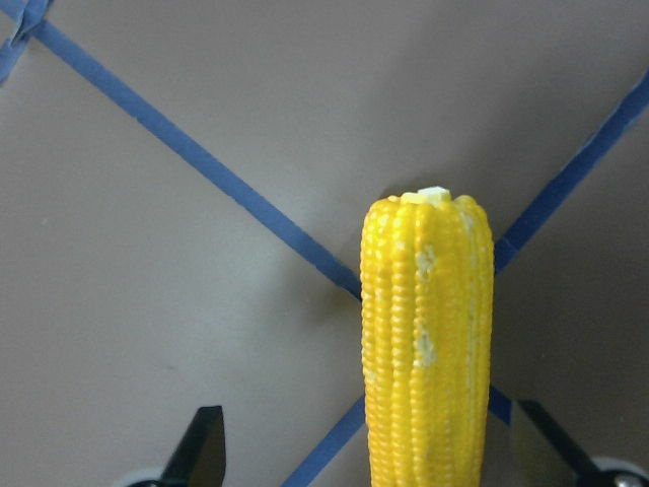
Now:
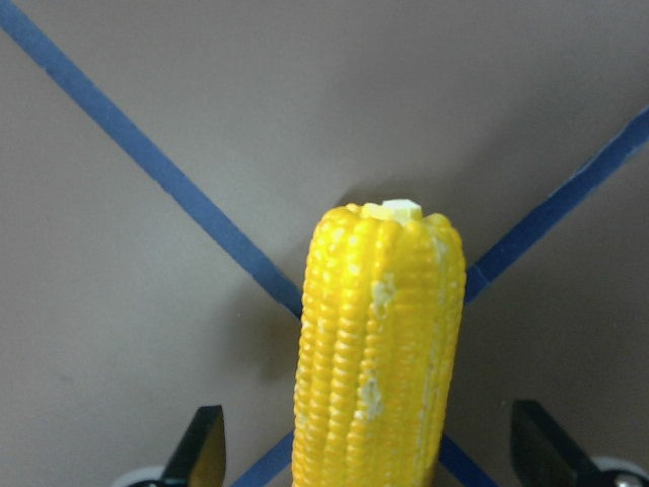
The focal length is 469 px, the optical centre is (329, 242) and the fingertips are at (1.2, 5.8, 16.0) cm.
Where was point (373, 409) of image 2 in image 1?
[428, 357]
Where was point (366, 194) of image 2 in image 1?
[403, 186]
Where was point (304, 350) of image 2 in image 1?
[367, 318]
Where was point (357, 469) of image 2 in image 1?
[420, 409]
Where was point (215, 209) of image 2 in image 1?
[280, 214]
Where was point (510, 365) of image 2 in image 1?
[543, 320]
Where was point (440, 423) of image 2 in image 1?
[486, 369]
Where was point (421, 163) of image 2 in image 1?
[446, 156]
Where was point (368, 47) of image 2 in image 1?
[392, 65]
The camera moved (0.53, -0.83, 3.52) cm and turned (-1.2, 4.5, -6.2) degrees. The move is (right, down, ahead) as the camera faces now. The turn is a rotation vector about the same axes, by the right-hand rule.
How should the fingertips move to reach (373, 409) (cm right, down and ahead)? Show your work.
Match in image 1: (428, 357)
Lens distortion: small
Corrected for the turn = (428, 357) rotated by (1.2, -4.5, 6.2) degrees = (378, 353)
Parallax in y = 353 - 409 = -56 px
Pixels from centre = 353 - 242 = 111 px
Depth = (focal length * move down - pixels from centre * move ahead) / parallax = (469 * (-0.83) - 111 * 3.52) / (-56) = (-389.27 - 390.72) / (-56) = -779.99 / (-56) = 13.9 cm
Right of the camera = (x - centre x) * depth / focal length = (373 - 329) * 13.9 / 469 = 1.3 cm
Down from the camera = (y - centre y) * depth / focal length = (409 - 242) * 13.9 / 469 = 4.9 cm
From the fingertips = (right, down, depth) - fingertips = (1.3, 4.9, 13.9) - (1.2, 5.8, 16.0) = (0.1, -0.9, -2.1) cm
Between the fingers? maybe
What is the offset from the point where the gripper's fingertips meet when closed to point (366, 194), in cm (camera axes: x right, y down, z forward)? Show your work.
Match in image 1: (403, 186)
Lens distortion: small
Corrected for the turn = (403, 186) rotated by (1.2, -4.5, 6.2) degrees = (372, 183)
Parallax in y = 183 - 194 = -11 px
Pixels from centre = 183 - 242 = -59 px
Depth = (focal length * move down - pixels from centre * move ahead) / parallax = (469 * (-0.83) - (-59) * 3.52) / (-11) = (-389.27 - (-207.68)) / (-11) = -181.59 / (-11) = 16.5 cm
Right of the camera = (x - centre x) * depth / focal length = (366 - 329) * 16.5 / 469 = 1.3 cm
Down from the camera = (y - centre y) * depth / focal length = (194 - 242) * 16.5 / 469 = -1.7 cm
From the fingertips = (right, down, depth) - fingertips = (1.3, -1.7, 16.5) - (1.2, 5.8, 16.0) = (0.1, -7.5, 0.5) cm
Between the fingers? no
